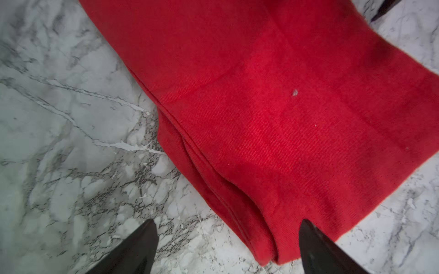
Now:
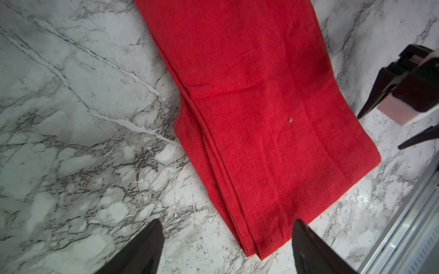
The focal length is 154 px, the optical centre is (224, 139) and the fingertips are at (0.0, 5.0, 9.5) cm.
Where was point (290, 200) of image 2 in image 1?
[320, 197]
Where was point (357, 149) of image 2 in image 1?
[422, 103]
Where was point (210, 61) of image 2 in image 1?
[176, 59]
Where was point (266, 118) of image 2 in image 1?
[256, 100]
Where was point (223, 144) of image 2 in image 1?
[207, 143]
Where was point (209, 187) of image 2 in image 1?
[203, 192]
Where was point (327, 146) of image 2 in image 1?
[363, 111]
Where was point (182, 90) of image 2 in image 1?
[153, 98]
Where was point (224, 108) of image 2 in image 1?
[203, 104]
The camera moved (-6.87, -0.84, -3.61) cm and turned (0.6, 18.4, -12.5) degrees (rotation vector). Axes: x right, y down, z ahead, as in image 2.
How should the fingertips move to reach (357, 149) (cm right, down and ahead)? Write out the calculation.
Same point in image 1: (422, 103)
Lens distortion: small
With the camera's turn undone = (422, 103) rotated by (-0.6, -18.4, 12.5) degrees = (329, 142)
Shift in x = 329 - 357 = -28 px
Pixels from centre = 329 - 224 = 105 px
Depth = (focal length × move right - pixels from centre × move ahead) / shift = (154 × (-6.87) - 105 × (-3.61)) / (-28) = (-1057.98 - (-379.05)) / (-28) = -678.93 / (-28) = 24.2 cm
Right of the camera ≈ 21.1 cm
Down from the camera ≈ 1.4 cm
Offset = (right, down, depth) - fingertips = (21.1, 1.4, 24.2) - (0.0, 5.0, 9.5) = (21.1, -3.6, 14.7) cm
Would closing now pinch that exact spot? no
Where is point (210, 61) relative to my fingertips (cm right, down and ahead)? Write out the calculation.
Same point in image 1: (176, 59)
Lens distortion: small
With the camera's turn undone = (176, 59) rotated by (-0.6, -18.4, 12.5) degrees = (137, 34)
Shift in x = 137 - 210 = -73 px
Pixels from centre = 137 - 224 = -87 px
Depth = (focal length × move right - pixels from centre × move ahead) / shift = (154 × (-6.87) - (-87) × (-3.61)) / (-73) = (-1057.98 - 314.07) / (-73) = -1372.05 / (-73) = 18.8 cm
Right of the camera ≈ -1.6 cm
Down from the camera ≈ -9.0 cm
Offset = (right, down, depth) - fingertips = (-1.6, -9.0, 18.8) - (0.0, 5.0, 9.5) = (-1.6, -14.0, 9.3) cm
Would closing now pinch that exact spot? no
